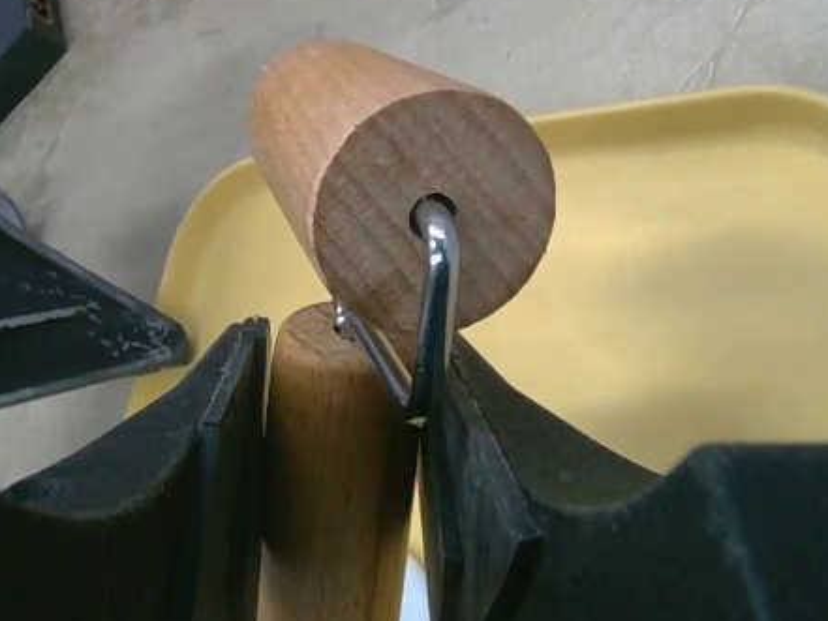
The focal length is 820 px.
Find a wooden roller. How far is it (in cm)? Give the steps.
Location: (338, 436)
Endpoints: (264, 466), (413, 472)
Span in pixels = sqrt((413 - 264)^2 + (472 - 466)^2) = 149 px
Real span: about 2.0 cm
Distance = focal length * real span / span in pixels = 820 * 2.0 / 149 = 11.0 cm
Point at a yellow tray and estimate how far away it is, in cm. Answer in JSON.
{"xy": [720, 318], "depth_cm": 17.4}
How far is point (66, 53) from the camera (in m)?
0.436
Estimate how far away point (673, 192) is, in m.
0.192
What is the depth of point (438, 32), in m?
0.266
